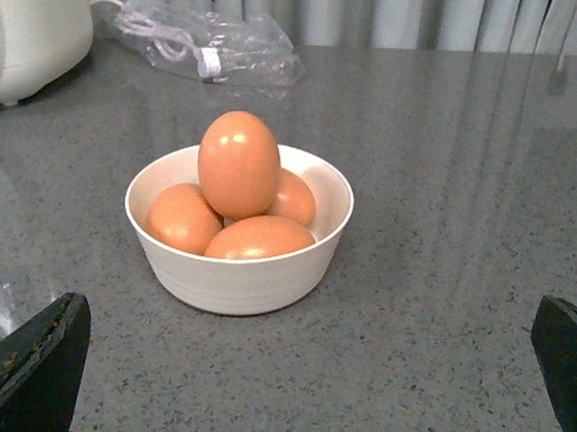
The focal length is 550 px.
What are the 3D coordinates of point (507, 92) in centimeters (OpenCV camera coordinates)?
(22.3, -12.7, 56.4)

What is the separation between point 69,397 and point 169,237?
0.182m

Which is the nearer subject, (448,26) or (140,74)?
(140,74)

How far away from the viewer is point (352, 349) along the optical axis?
0.261 m

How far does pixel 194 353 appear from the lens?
255 millimetres

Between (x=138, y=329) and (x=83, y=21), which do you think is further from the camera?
(x=83, y=21)

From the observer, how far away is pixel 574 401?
0.305 feet

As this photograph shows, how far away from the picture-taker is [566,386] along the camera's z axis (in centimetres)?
9.5

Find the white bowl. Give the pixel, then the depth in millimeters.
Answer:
[242,279], 245 millimeters

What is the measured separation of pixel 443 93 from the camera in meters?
0.555

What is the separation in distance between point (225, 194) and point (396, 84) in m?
0.361

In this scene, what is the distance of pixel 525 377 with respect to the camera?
0.253 m

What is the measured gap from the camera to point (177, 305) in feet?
0.918

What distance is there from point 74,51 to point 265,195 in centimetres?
34.9

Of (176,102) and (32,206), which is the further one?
(176,102)

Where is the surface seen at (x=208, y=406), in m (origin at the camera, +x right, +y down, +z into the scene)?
(-0.034, 0.080, 0.231)

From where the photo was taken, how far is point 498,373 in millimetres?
254

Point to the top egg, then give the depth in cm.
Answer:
(236,163), 26.4 cm

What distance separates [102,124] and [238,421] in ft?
1.051

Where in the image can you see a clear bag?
(209, 47)
